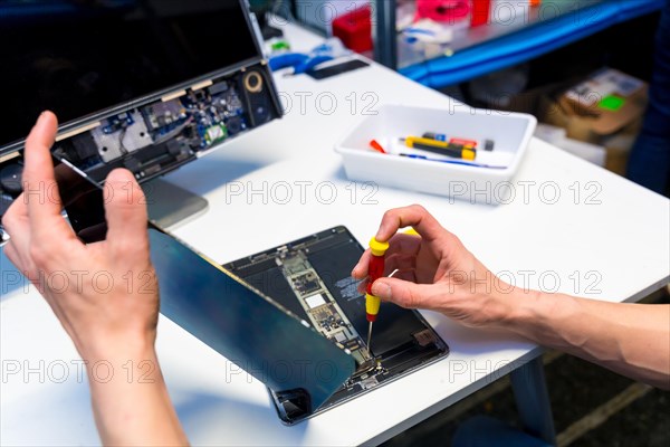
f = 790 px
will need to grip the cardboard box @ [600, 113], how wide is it About 9.5in.
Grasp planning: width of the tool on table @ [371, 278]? About 0.7in.
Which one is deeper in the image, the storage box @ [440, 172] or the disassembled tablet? The storage box.
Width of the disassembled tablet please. About 7.6in.
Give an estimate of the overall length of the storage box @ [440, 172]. About 10.4in.
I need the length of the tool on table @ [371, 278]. About 4.8in.
